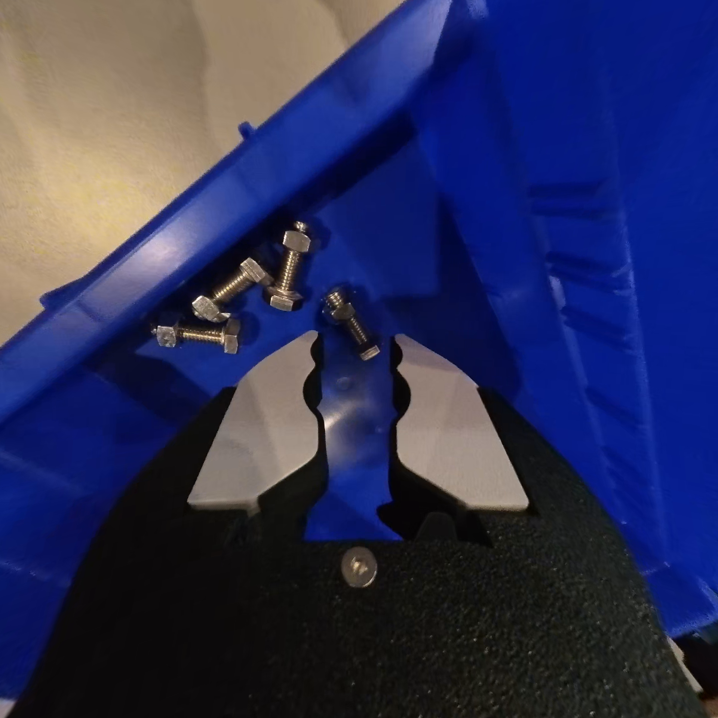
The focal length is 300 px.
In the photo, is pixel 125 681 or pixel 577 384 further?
pixel 577 384

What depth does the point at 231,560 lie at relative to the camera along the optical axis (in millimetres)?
49

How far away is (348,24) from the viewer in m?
0.104

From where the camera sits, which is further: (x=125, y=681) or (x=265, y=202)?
(x=265, y=202)

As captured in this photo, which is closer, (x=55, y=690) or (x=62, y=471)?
(x=55, y=690)

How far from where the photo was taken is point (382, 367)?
6.74 inches

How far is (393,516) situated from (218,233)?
227 mm

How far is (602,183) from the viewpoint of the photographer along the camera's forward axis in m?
0.069

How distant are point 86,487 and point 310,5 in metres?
0.195

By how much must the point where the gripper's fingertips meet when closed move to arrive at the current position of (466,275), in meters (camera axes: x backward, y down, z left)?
(-0.010, -0.032, -0.055)

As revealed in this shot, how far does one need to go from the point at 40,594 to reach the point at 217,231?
130 mm

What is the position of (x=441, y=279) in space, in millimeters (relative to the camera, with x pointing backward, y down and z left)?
(-152, -40, -41)

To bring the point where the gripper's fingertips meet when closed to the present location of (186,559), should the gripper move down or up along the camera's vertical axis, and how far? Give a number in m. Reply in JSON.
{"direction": "down", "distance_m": 0.045}

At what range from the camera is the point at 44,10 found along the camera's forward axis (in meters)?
0.092

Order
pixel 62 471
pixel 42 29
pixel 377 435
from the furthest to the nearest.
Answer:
pixel 377 435 > pixel 62 471 > pixel 42 29

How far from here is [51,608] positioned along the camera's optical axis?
98 millimetres

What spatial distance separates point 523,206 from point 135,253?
0.381ft

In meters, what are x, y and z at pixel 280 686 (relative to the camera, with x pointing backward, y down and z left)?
(-0.037, 0.041, 0.010)

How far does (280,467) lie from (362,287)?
0.101 meters

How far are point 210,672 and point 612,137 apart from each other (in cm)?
11.4

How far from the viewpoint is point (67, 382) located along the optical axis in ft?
0.437

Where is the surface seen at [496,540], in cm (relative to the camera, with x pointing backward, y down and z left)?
(-5.5, 3.3, -2.5)

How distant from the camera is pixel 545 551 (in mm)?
54

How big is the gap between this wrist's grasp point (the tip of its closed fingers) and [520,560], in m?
0.105

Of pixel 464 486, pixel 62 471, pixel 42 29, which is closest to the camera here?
pixel 464 486

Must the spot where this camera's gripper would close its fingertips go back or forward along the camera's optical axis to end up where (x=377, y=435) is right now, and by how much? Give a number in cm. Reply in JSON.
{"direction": "forward", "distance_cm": 5.3}

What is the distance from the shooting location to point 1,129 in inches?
4.05
